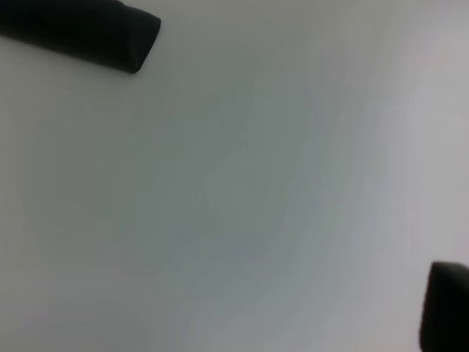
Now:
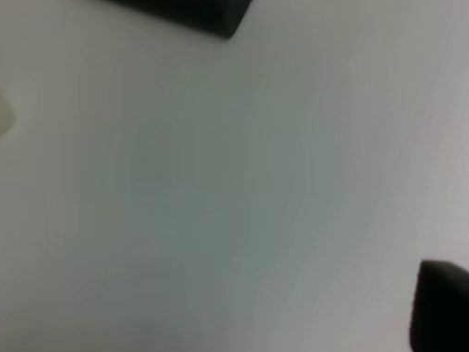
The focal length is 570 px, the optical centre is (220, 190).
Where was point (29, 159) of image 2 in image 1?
out of view
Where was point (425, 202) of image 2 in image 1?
[300, 230]
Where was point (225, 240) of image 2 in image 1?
[112, 286]
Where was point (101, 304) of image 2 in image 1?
out of view
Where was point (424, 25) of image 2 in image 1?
[288, 70]
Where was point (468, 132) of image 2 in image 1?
[333, 163]
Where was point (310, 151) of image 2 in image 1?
[192, 191]
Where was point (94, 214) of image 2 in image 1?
out of view
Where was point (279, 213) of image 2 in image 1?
[165, 253]
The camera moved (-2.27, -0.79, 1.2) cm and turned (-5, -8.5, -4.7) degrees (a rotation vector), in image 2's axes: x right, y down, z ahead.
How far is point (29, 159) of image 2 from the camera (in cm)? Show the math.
Same point in image 1: out of view, so can't triangulate
Estimated depth ≈ 46.6 cm
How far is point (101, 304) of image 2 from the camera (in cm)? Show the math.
Same point in image 1: out of view, so can't triangulate
Estimated depth ≈ 39.6 cm
